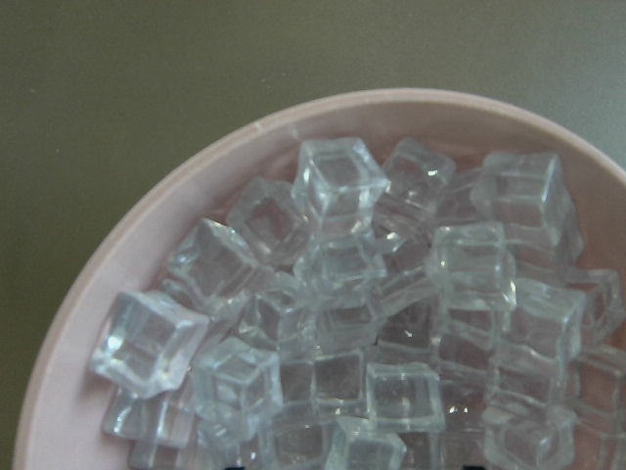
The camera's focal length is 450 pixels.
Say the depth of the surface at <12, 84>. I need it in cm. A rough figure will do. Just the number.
20
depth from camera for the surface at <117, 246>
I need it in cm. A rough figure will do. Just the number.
11
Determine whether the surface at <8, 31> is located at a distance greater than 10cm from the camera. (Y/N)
Y
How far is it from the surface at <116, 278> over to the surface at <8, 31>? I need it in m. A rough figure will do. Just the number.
0.15
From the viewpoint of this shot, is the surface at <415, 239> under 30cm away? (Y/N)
Y
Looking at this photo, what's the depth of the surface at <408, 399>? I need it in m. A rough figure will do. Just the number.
0.16
